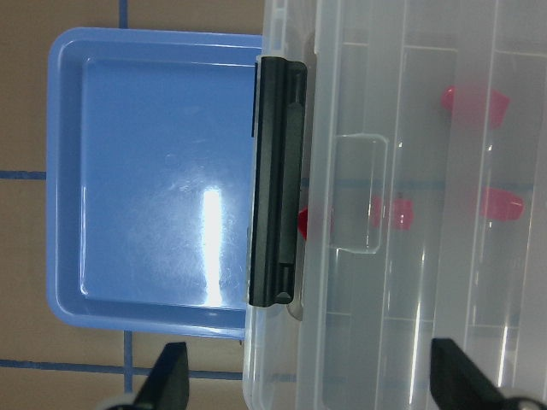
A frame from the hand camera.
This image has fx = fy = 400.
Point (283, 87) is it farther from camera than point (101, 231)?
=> no
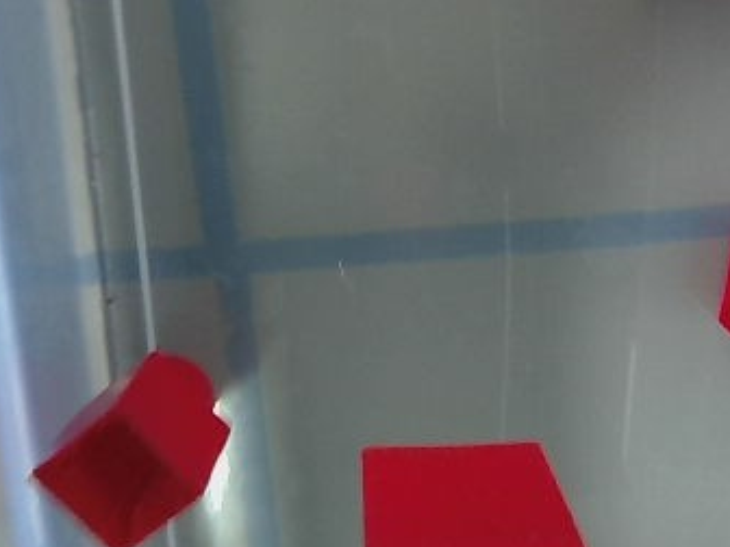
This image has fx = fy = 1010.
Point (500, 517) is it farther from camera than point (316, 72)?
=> no
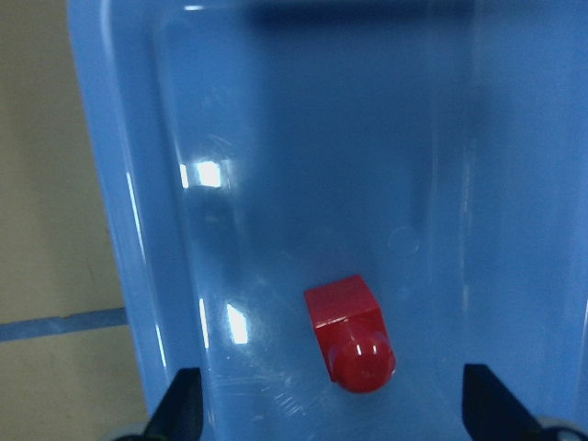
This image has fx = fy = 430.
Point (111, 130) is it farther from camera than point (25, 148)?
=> no
